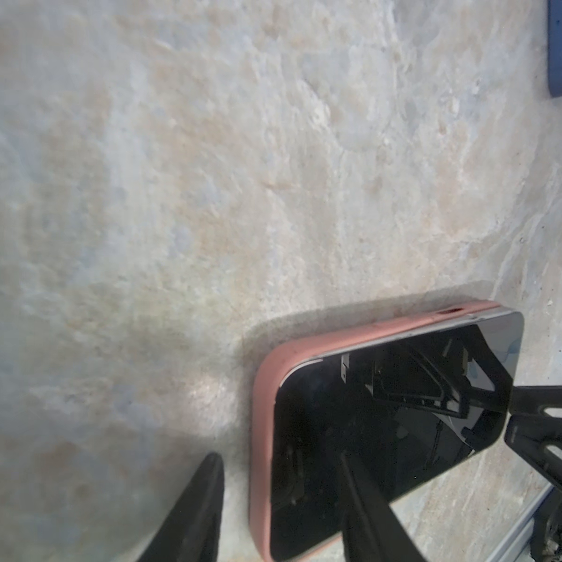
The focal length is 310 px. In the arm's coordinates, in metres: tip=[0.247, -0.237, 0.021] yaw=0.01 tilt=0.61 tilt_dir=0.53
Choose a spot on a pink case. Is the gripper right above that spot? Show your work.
Pink case: at (261, 438)
Where the gripper would land: (276, 468)
Offset right in the picture ≈ -0.004 m
Offset up in the picture ≈ 0.009 m
Picture right, in the arm's axes = (cos(yaw), sin(yaw)) = (cos(0.01), sin(0.01)) = (1.000, 0.010)
Picture up, in the arm's axes = (-sin(yaw), cos(yaw)) = (-0.010, 1.000)
Move = offset right × picture right + offset up × picture up = -0.004 × (1.000, 0.010) + 0.009 × (-0.010, 1.000) = (-0.004, 0.009) m
Target = tip + move = (0.247, -0.237) + (-0.004, 0.009) = (0.243, -0.228) m
Length of the move = √((-0.004)² + 0.009²) = 0.010 m
Lined up (within 0.02 m)? 0.010 < 0.02, so yes
